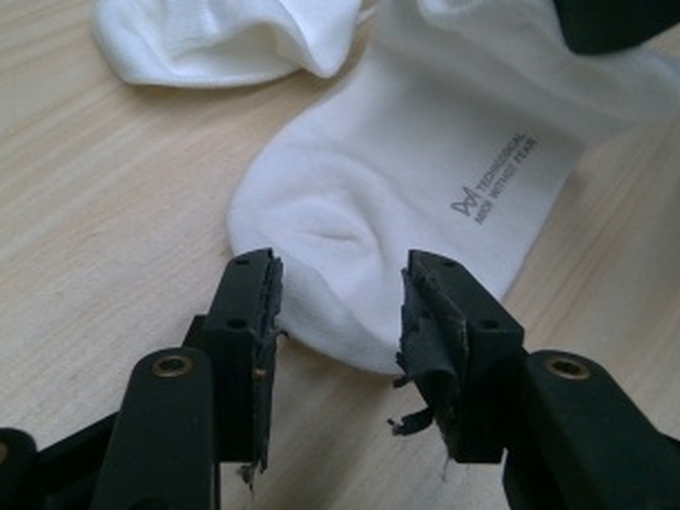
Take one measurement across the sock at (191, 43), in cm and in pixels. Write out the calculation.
Physical span ≈ 8.0 cm
Opposite edges: (99, 43), (348, 43)
Apparent span = 348 - 99 = 249 px
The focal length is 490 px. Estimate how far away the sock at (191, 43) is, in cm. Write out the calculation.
Depth = focal length × physical span / apparent span = 490 × 8.0 / 249 = 15.7 cm
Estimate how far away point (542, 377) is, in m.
0.063
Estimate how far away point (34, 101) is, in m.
0.150
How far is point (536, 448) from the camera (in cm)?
6.4
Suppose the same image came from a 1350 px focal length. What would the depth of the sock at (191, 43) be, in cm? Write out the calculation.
Depth = focal length × physical span / apparent span = 1350 × 8.0 / 249 = 43.4 cm
